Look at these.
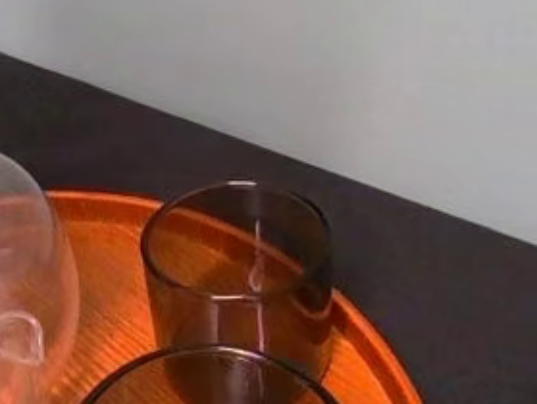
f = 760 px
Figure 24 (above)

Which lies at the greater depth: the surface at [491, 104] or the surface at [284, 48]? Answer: the surface at [284, 48]
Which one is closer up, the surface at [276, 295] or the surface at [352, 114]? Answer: the surface at [276, 295]
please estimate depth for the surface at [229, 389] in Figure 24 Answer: about 19.3 centimetres
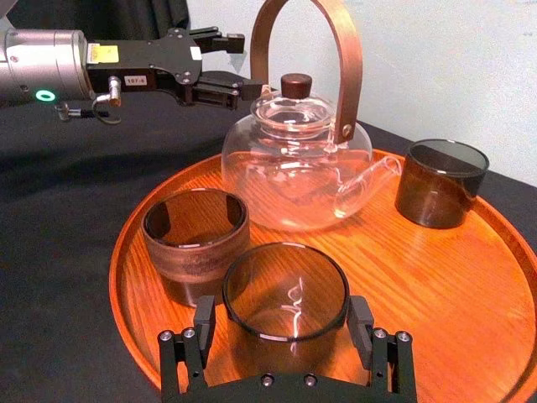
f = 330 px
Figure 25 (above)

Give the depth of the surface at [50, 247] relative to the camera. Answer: about 29.4 centimetres
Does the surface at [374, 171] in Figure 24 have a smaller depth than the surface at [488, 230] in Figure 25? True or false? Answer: false
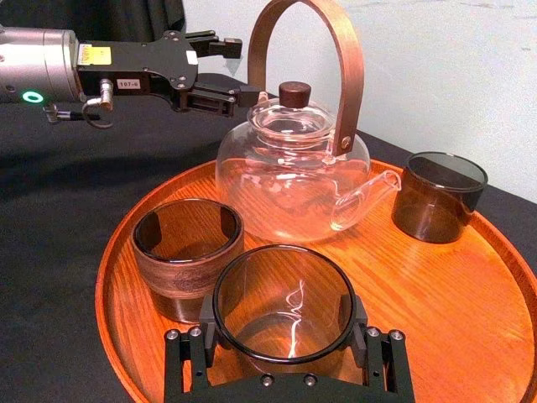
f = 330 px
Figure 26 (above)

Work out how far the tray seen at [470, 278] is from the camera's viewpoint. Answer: about 26.3 centimetres
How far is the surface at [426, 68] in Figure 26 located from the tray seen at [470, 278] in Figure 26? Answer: about 28.7 centimetres
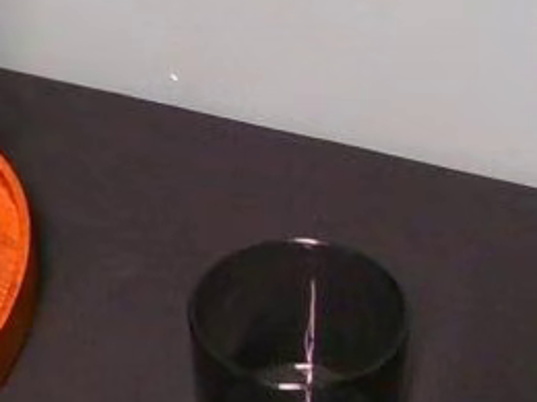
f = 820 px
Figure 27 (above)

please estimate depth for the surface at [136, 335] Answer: about 32.0 centimetres
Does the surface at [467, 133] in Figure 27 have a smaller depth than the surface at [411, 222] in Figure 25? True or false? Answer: false
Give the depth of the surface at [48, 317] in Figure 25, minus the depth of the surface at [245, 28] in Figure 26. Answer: -45.7 centimetres
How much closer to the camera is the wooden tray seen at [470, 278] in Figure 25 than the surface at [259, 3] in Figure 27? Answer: 17.9 centimetres
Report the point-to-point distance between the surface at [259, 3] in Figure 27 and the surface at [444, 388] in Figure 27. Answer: about 23.1 centimetres
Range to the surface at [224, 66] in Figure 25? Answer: about 83.0 centimetres
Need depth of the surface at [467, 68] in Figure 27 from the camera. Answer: about 40.0 centimetres
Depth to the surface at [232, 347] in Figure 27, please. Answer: about 28.0 centimetres
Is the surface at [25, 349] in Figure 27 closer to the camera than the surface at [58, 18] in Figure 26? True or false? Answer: true
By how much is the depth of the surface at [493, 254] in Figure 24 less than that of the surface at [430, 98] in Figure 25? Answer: 8.0 centimetres
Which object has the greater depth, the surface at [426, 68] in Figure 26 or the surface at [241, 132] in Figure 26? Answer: the surface at [426, 68] in Figure 26
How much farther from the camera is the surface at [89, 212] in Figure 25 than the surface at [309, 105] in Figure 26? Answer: 5.5 centimetres
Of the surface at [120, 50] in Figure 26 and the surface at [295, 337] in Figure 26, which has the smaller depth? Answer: the surface at [295, 337] in Figure 26
